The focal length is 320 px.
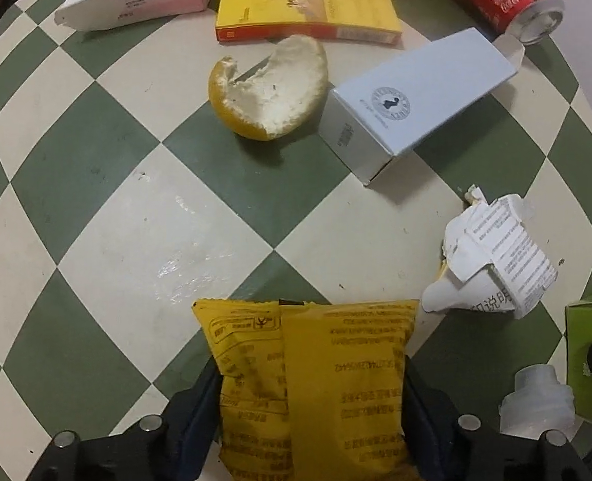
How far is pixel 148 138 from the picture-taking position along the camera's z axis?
13.5 centimetres

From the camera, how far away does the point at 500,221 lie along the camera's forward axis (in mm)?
101

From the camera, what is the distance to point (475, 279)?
98 millimetres

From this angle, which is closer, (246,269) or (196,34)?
(246,269)

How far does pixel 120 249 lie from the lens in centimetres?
12.5

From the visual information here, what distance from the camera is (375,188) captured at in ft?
0.441

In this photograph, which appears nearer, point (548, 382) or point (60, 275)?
point (548, 382)

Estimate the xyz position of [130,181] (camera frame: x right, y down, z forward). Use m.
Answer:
(-0.076, -0.029, 0.131)

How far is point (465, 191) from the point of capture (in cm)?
13.7

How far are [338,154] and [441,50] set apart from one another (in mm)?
70

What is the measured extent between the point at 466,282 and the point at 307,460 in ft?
0.260

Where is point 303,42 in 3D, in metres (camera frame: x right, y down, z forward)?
(0.002, -0.096, 0.131)

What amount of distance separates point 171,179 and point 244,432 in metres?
0.106

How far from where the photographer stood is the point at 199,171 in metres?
0.132

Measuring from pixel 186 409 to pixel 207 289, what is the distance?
2.23 inches

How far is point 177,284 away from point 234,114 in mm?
72

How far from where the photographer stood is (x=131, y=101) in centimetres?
13.8

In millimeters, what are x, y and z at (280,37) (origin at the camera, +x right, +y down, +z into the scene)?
(-9, -110, 144)

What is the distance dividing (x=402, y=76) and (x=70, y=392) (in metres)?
0.204

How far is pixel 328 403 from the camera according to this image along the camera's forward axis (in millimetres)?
75

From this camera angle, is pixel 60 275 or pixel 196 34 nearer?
pixel 60 275
